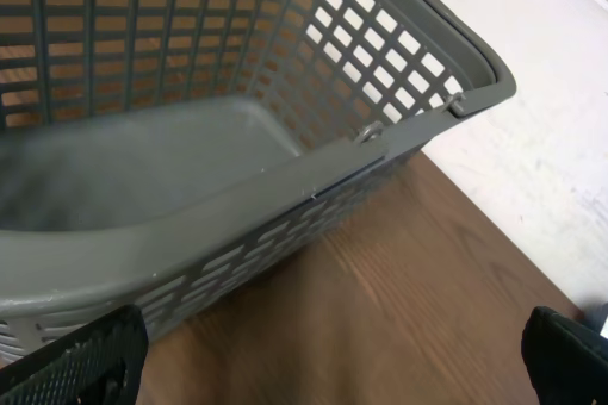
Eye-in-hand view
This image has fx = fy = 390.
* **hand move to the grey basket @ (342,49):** 0.3 inches to the right, 0.9 inches up, 15.4 inches forward
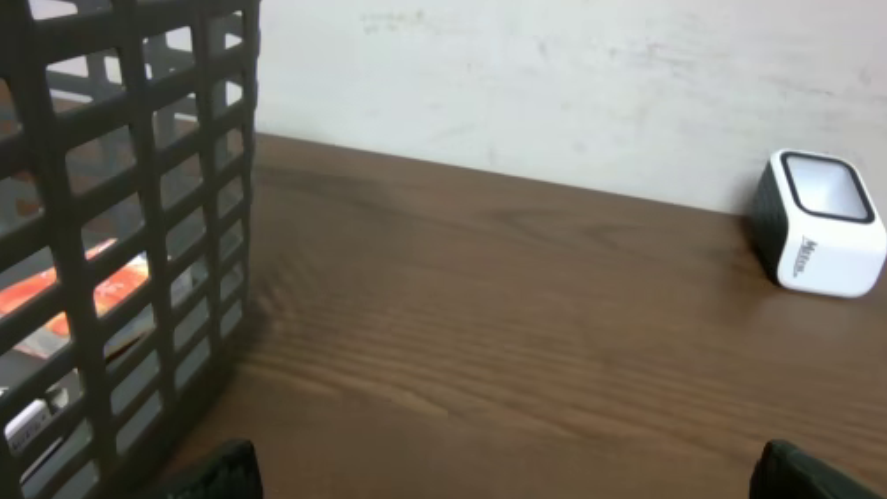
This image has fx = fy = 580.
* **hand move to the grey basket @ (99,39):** 4.3 inches to the left, 2.4 inches up, 3.7 inches forward
